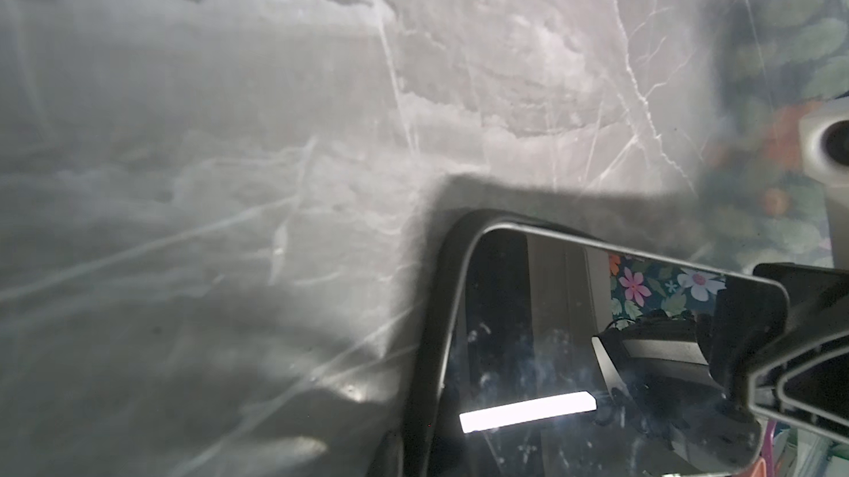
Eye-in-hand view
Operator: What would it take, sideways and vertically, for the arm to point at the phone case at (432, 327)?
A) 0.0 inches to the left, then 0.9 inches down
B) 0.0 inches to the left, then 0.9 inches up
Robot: B) 0.0 inches to the left, then 0.9 inches up
